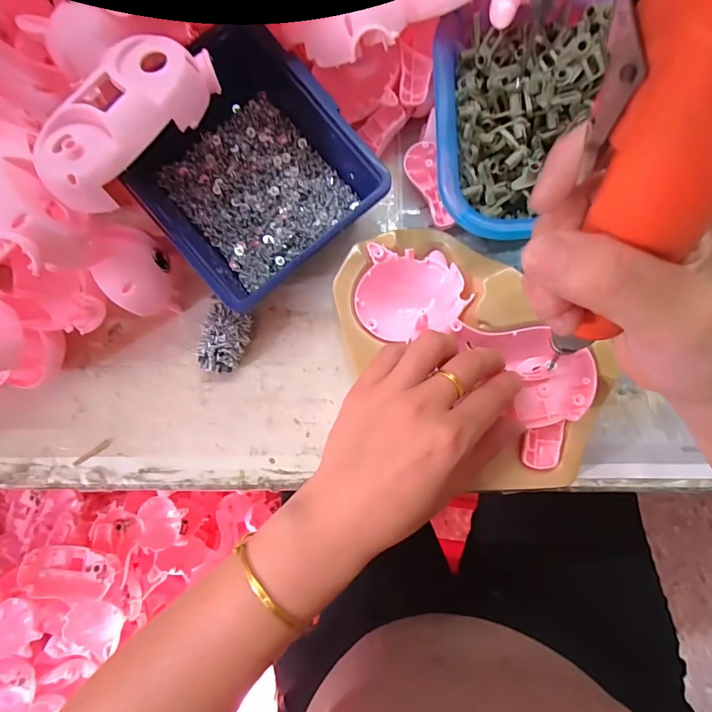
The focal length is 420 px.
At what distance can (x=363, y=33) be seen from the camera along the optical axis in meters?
0.258

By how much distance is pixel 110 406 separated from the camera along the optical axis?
1.081ft

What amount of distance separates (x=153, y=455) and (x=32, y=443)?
97mm

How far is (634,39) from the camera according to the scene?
0.091 meters

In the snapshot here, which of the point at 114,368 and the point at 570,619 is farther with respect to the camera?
the point at 570,619

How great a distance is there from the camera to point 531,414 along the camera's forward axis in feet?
0.886

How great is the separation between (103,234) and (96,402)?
0.137 m

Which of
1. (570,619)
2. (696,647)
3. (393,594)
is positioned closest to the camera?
(570,619)

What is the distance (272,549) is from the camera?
0.214 metres

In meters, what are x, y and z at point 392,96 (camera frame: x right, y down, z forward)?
(0.027, -0.190, 0.306)

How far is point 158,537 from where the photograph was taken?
0.613 m

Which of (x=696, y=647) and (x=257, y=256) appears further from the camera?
(x=696, y=647)

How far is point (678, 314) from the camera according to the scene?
126 millimetres

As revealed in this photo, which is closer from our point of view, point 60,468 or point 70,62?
point 70,62

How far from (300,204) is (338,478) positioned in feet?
0.711

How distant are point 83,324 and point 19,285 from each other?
0.206 ft

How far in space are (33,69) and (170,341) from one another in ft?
0.650

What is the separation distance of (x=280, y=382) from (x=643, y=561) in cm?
38.9

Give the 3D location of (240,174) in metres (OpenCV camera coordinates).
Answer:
(-0.090, -0.142, 0.327)

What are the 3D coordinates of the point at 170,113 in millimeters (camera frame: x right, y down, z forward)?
(-104, -136, 234)

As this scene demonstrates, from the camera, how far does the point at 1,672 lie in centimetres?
53.9

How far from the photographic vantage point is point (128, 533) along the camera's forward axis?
0.613 metres

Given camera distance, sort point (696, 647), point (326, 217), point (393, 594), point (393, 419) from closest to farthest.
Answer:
point (393, 419)
point (326, 217)
point (393, 594)
point (696, 647)
